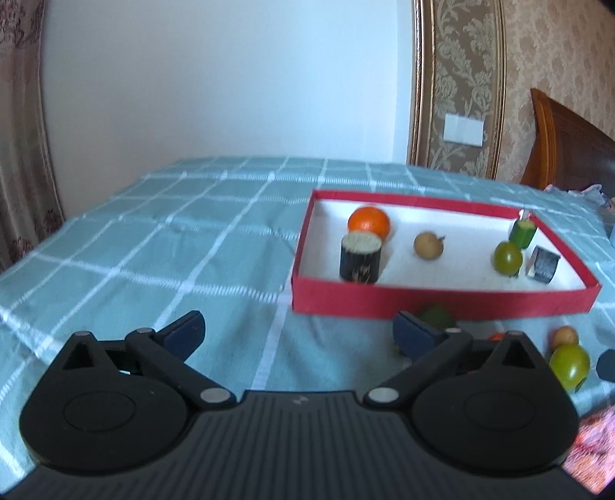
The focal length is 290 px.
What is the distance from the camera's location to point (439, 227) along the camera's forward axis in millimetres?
332

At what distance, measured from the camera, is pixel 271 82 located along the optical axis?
0.749 m

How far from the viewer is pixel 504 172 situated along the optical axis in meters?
0.935

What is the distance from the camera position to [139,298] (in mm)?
215

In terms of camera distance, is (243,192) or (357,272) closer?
(357,272)

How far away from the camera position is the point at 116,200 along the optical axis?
1.398 feet

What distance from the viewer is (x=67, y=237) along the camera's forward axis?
30.8cm

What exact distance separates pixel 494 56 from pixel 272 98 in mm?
804

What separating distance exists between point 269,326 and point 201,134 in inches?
30.46

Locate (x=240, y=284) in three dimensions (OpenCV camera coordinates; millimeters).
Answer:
(-50, 34, 239)

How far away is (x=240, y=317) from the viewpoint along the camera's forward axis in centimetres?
20.4

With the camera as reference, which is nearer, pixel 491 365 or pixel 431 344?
pixel 491 365

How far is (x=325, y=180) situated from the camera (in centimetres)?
49.7

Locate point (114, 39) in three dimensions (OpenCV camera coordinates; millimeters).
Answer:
(-592, -650, 592)

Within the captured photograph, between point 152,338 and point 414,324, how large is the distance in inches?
4.18

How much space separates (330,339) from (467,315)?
0.353 feet

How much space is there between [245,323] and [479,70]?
3.384 ft

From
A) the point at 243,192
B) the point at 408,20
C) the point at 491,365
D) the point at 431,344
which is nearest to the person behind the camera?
the point at 491,365

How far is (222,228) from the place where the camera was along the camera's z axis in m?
0.331

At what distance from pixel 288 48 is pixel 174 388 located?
2.901 ft

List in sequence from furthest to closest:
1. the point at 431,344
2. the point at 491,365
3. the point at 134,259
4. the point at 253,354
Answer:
the point at 134,259 > the point at 253,354 > the point at 431,344 > the point at 491,365

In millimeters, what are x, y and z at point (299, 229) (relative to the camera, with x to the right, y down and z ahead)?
(-1, -16, 328)

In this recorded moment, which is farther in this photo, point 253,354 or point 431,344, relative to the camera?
point 253,354
